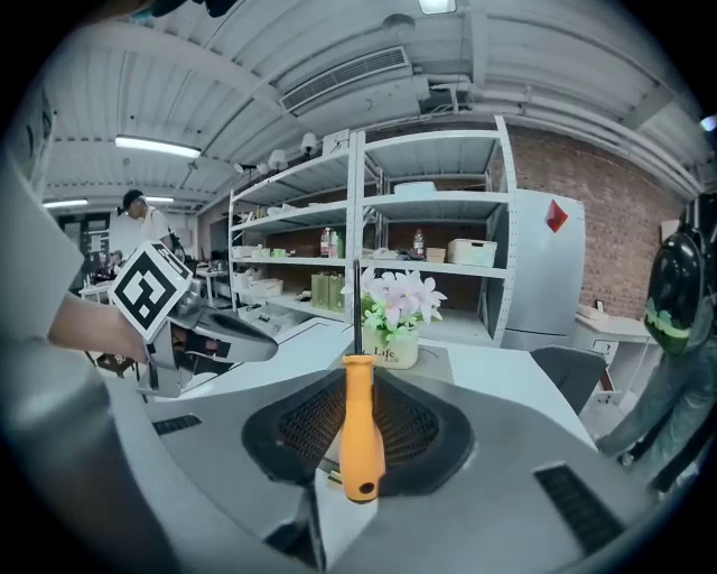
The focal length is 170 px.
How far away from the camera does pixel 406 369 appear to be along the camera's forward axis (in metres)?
0.31

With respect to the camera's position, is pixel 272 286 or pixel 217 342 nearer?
pixel 217 342

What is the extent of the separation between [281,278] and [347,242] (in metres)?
1.60

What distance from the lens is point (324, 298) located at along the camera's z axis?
1.36 meters

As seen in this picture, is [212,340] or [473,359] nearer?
[212,340]

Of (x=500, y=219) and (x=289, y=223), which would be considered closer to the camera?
(x=500, y=219)

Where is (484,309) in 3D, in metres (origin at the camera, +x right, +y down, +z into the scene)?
(1.002, 0.184, 1.168)

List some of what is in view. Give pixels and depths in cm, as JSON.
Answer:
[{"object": "screwdriver", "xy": [361, 432], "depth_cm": 9.2}, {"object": "flower pot", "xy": [389, 353], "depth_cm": 30.3}]

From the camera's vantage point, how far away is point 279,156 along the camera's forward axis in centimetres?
144.8

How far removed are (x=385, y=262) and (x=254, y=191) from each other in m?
1.77

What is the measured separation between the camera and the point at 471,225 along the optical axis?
50.86 inches

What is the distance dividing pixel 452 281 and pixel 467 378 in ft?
4.22

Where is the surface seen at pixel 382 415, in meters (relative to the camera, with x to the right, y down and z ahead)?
(0.015, 0.080, 0.090)

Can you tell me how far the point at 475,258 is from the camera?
33.07 inches

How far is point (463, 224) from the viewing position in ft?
4.33

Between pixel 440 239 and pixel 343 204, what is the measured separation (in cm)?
92.6

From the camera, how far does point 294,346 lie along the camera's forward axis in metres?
0.47

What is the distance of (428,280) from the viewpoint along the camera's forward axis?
30.1 centimetres
